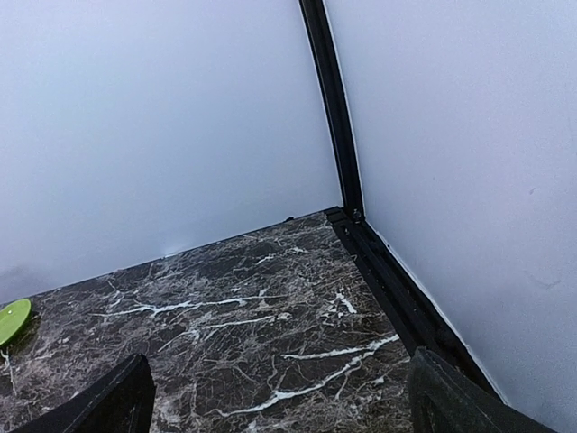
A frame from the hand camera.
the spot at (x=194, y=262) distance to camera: 490 millimeters
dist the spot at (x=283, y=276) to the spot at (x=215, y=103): 290 millimeters
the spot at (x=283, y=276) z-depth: 404 millimeters
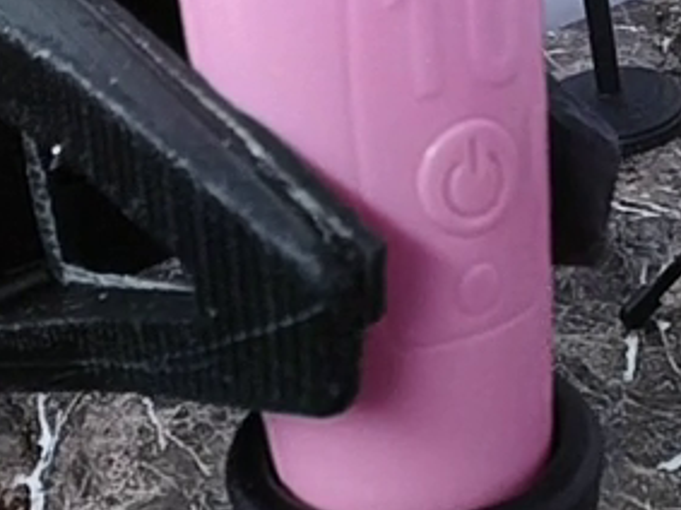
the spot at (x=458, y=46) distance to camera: 64 millimeters
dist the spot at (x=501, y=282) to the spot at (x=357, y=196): 16 millimeters
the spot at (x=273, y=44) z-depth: 64 millimeters
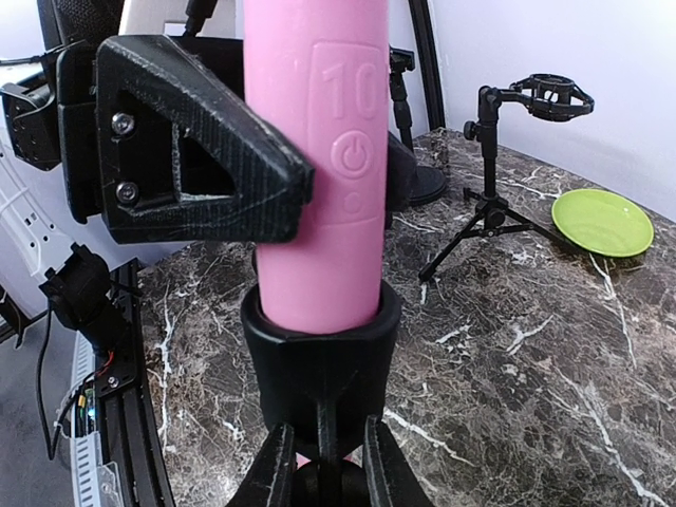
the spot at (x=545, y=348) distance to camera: 300 millimeters
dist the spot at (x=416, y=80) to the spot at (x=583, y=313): 624 millimeters
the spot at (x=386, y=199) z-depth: 95 millimeters
